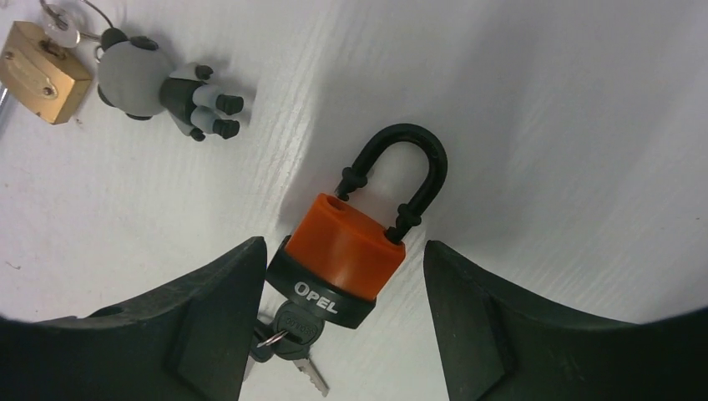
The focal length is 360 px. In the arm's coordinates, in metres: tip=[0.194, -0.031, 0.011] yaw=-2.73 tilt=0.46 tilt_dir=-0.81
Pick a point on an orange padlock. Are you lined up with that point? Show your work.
Orange padlock: at (346, 251)
Where the gripper would land: (344, 244)
Error right in the picture ≈ 0.004 m
Error up in the picture ≈ 0.004 m
Picture right, in the arm's axes = (cos(yaw), sin(yaw)) = (cos(-2.73), sin(-2.73)) = (-0.916, -0.400)
Picture up, in the arm's axes = (-sin(yaw), cos(yaw)) = (0.400, -0.916)
Move = error right × picture right + error up × picture up = 0.004 × (-0.916, -0.400) + 0.004 × (0.400, -0.916) = (-0.002, -0.005) m
Target = tip + move = (0.194, -0.031) + (-0.002, -0.005) = (0.192, -0.036) m
Length of the move = √((-0.002)² + (-0.005)²) = 0.005 m
Lined up (within 0.02 m)? 0.005 < 0.02, so yes
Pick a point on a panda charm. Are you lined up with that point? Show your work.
Panda charm: at (138, 79)
Where the gripper would land: (344, 244)
Error right in the picture ≈ -0.076 m
Error up in the picture ≈ 0.064 m
Picture right, in the arm's axes = (cos(yaw), sin(yaw)) = (cos(-2.73), sin(-2.73)) = (-0.916, -0.400)
Picture up, in the arm's axes = (-sin(yaw), cos(yaw)) = (0.400, -0.916)
Move = error right × picture right + error up × picture up = -0.076 × (-0.916, -0.400) + 0.064 × (0.400, -0.916) = (0.095, -0.028) m
Target = tip + move = (0.194, -0.031) + (0.095, -0.028) = (0.289, -0.059) m
Length of the move = √(0.095² + (-0.028)²) = 0.099 m
Lined up (within 0.02 m)? 0.099 ≥ 0.02, so no
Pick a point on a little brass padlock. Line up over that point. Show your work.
Little brass padlock: at (42, 70)
Where the gripper would land: (344, 244)
Error right in the picture ≈ -0.119 m
Error up in the picture ≈ 0.066 m
Picture right, in the arm's axes = (cos(yaw), sin(yaw)) = (cos(-2.73), sin(-2.73)) = (-0.916, -0.400)
Picture up, in the arm's axes = (-sin(yaw), cos(yaw)) = (0.400, -0.916)
Move = error right × picture right + error up × picture up = -0.119 × (-0.916, -0.400) + 0.066 × (0.400, -0.916) = (0.135, -0.013) m
Target = tip + move = (0.194, -0.031) + (0.135, -0.013) = (0.329, -0.044) m
Length of the move = √(0.135² + (-0.013)²) = 0.136 m
Lined up before moving (within 0.02 m)? 0.136 ≥ 0.02, so no
